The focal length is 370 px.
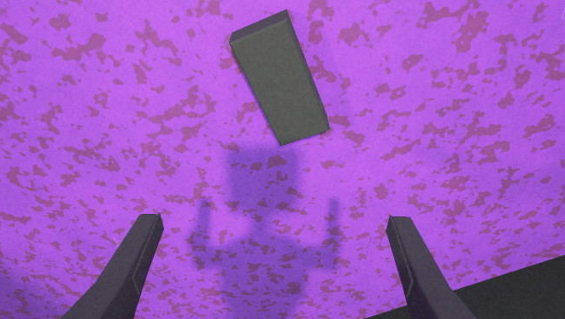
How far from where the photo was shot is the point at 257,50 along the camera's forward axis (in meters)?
0.21

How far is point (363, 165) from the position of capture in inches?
11.24

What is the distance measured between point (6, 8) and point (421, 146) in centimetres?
28.2

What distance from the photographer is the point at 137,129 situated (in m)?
0.26

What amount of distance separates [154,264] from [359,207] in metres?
0.21

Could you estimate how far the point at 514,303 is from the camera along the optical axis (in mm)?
535

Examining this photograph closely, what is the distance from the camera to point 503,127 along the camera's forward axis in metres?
0.27

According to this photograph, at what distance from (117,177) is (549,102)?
12.60 inches

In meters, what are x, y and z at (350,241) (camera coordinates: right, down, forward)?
(0.063, 0.077, 0.340)

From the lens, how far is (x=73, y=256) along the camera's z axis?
13.71 inches

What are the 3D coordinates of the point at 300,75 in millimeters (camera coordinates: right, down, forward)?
(10, -50, 216)

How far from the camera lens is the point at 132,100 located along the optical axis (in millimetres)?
248

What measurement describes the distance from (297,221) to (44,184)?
210 millimetres

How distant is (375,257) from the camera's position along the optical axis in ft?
1.16
